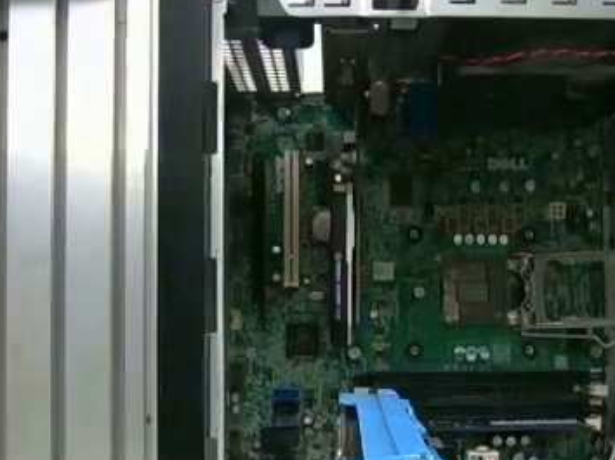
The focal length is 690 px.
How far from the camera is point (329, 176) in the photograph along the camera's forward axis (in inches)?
17.56

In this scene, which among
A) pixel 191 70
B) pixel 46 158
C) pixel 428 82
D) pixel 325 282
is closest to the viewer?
pixel 191 70

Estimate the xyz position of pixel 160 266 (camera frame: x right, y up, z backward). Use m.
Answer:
(-0.060, -0.015, -0.288)

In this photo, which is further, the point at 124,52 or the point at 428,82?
the point at 124,52

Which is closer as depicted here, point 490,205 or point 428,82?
point 428,82

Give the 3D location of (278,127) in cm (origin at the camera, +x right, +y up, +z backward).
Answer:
(-1.8, 6.5, -45.5)

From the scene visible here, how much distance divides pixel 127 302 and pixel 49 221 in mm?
76

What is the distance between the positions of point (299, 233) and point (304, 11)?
17.0 centimetres

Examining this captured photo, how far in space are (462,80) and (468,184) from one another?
0.134 meters

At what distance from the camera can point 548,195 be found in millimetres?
441

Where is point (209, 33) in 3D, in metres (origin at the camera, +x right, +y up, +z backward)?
(-0.041, 0.083, -0.305)

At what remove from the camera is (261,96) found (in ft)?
1.488

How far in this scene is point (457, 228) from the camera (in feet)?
1.448

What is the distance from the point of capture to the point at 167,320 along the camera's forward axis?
286 mm

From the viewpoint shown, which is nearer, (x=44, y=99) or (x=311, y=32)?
(x=311, y=32)

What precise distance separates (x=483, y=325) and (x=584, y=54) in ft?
0.621

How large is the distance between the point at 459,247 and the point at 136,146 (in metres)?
0.225

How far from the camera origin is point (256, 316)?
1.442 ft

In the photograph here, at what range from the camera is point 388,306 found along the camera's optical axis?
43.8 centimetres

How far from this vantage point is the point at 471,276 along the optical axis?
1.432 ft

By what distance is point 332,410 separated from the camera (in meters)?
0.431

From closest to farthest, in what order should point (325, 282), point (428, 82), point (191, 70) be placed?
point (191, 70) → point (428, 82) → point (325, 282)

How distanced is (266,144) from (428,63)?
0.131m
